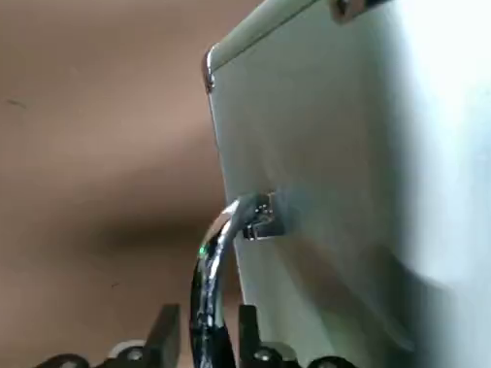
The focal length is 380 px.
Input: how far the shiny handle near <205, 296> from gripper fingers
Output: approx. 0.7 inches
